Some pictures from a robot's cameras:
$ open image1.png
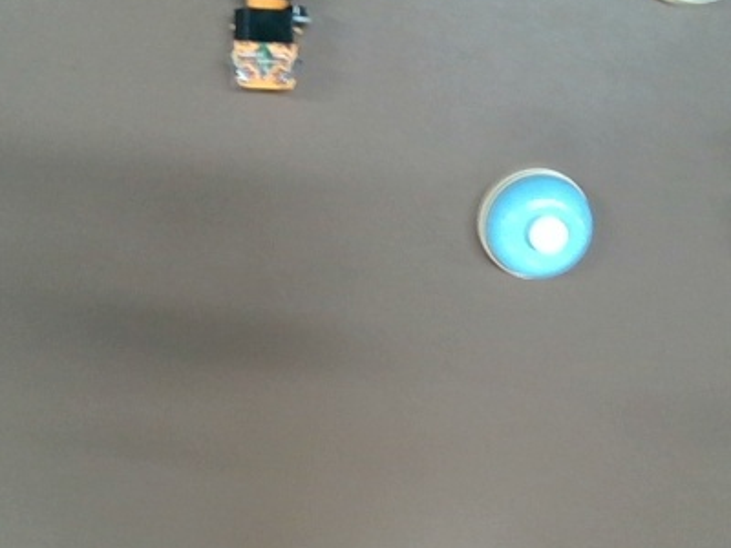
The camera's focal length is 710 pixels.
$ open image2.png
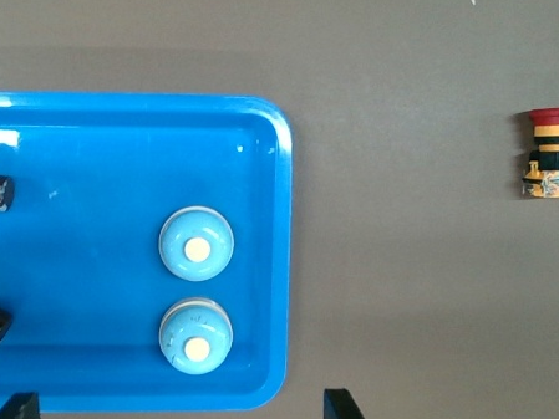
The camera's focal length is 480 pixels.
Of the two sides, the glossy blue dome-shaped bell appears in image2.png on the left.
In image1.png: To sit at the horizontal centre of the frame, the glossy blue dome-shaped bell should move left.
